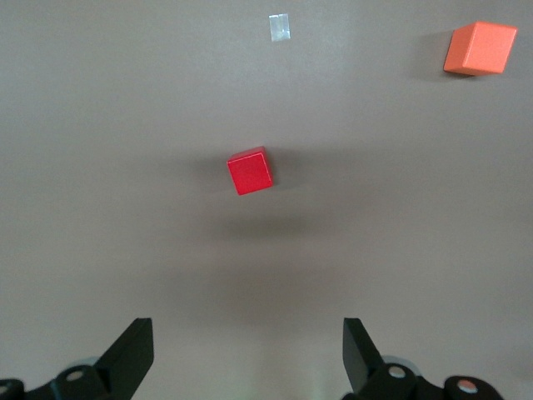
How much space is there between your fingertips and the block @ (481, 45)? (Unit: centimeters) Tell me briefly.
That's about 40.9 centimeters.

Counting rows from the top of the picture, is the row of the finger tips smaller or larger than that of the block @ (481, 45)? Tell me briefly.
The row number is larger for the finger tips.

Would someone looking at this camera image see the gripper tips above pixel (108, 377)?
Yes.

